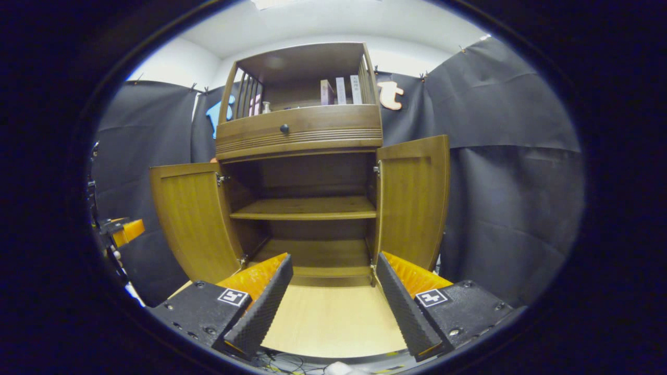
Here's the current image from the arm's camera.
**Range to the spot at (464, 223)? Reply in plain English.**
The spot at (464, 223) has a depth from the camera of 77.2 cm.

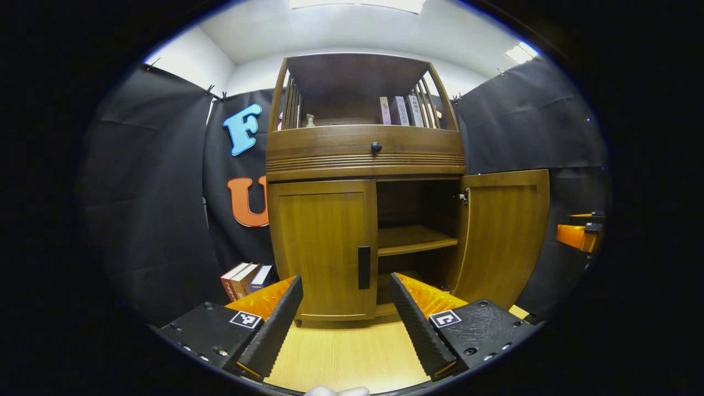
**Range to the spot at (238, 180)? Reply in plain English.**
The spot at (238, 180) has a depth from the camera of 79.5 cm.

